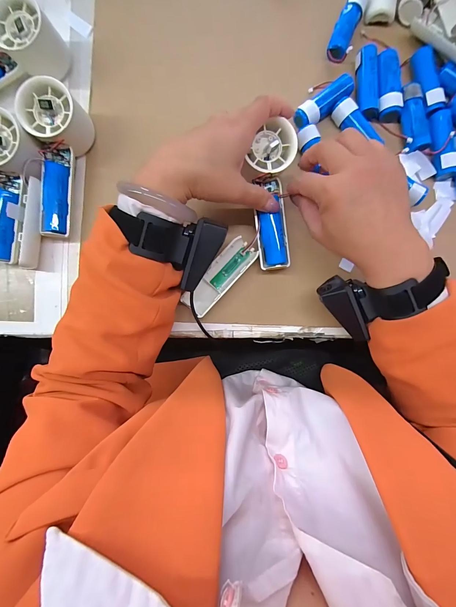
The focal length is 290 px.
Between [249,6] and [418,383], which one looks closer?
[418,383]

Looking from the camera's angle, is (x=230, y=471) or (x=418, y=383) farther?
(x=418, y=383)

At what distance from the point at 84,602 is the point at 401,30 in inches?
22.25

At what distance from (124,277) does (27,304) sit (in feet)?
0.558

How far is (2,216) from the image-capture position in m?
0.300

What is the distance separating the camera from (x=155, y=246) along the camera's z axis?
0.783ft

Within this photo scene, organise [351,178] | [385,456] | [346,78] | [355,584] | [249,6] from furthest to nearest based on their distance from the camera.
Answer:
1. [249,6]
2. [346,78]
3. [351,178]
4. [385,456]
5. [355,584]

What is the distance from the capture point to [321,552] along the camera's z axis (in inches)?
6.01

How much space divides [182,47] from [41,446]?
17.93 inches

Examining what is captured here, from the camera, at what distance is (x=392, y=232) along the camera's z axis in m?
0.238

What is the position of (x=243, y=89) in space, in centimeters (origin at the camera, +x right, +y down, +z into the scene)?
(2.2, -29.2, 38.9)

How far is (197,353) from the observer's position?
15.50 inches

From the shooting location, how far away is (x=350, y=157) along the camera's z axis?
0.237 meters

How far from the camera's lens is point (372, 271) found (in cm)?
25.2

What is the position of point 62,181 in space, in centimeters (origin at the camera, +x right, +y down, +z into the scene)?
(-18.0, -13.3, 31.0)

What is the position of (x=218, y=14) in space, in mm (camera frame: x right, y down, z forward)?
(-12, -359, 355)

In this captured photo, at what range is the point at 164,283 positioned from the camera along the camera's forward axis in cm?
26.3

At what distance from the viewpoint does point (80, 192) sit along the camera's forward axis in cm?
33.4

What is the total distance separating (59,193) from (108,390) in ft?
0.717

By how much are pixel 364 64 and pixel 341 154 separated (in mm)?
173

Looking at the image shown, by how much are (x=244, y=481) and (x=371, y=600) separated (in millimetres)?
91

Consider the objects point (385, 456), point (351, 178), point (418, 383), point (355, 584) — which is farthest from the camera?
point (418, 383)

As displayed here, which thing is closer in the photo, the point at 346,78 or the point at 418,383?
the point at 418,383
